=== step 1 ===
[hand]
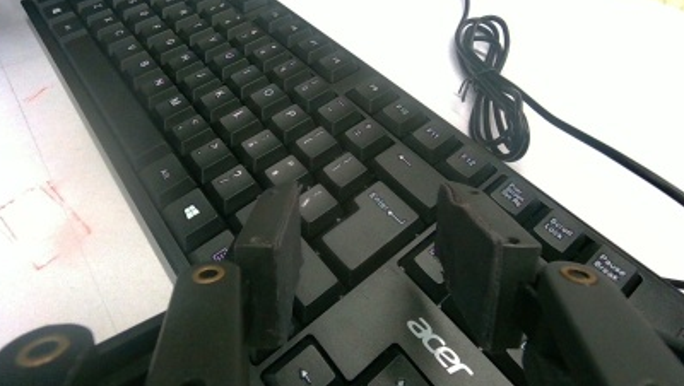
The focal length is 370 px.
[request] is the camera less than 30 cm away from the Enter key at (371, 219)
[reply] yes
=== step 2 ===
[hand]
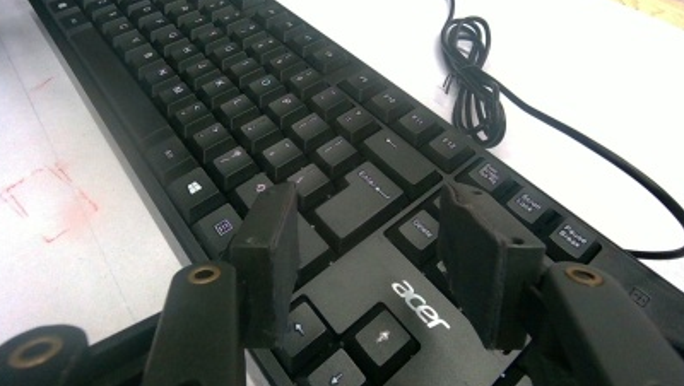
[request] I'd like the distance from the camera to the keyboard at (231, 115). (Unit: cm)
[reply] 17.3 cm
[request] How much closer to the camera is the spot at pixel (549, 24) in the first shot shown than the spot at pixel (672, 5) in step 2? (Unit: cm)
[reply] 7.7 cm
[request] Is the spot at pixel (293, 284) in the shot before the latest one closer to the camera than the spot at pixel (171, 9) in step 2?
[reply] yes
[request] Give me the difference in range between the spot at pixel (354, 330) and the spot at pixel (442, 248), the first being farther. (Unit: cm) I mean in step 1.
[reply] 2.2 cm
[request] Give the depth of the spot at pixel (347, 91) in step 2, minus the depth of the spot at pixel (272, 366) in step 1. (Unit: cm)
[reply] 7.7 cm
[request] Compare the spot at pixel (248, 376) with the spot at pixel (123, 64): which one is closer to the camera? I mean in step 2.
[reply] the spot at pixel (248, 376)
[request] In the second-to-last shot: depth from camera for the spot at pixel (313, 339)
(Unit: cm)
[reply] 11.7 cm
